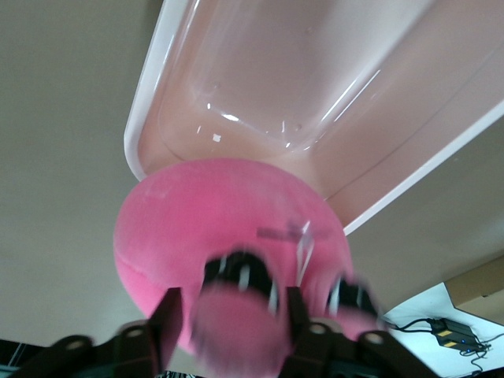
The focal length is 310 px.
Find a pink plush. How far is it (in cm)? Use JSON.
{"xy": [197, 212], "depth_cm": 19.7}
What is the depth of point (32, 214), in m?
0.532
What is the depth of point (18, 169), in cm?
46.1
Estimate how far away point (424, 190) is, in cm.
46.8
